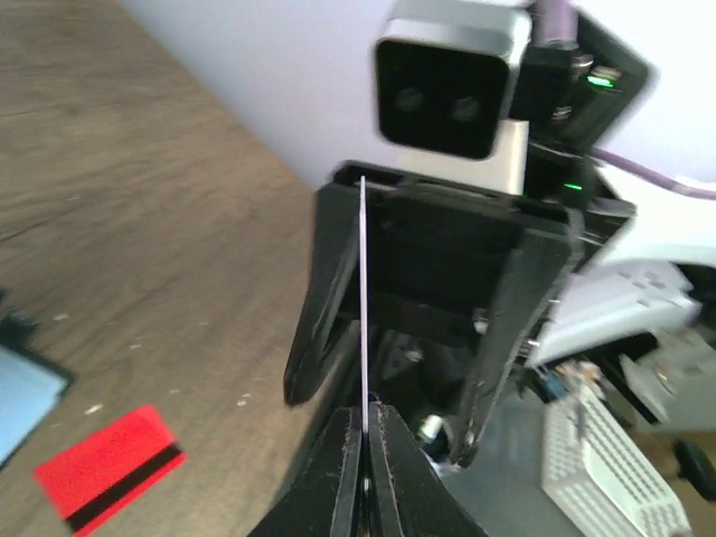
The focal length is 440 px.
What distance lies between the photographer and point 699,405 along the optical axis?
206.6 cm

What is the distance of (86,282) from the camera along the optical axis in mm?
367

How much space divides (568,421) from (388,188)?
0.671 metres

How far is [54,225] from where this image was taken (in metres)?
0.376

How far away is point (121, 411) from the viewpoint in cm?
32.7

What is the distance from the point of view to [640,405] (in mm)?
1202

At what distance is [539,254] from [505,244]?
1.8 centimetres

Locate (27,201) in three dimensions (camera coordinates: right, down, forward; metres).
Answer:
(-0.288, -0.061, 0.372)

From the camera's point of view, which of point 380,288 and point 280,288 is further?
point 280,288

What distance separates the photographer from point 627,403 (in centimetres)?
120.6

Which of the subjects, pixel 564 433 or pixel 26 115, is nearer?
pixel 26 115

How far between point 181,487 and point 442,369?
251mm

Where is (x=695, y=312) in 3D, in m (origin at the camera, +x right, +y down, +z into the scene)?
(0.300, 0.036, 0.390)

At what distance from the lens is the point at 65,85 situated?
0.481 metres

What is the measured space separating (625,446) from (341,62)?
31.60 inches

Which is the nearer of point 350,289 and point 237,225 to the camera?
point 350,289

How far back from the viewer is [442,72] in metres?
0.124
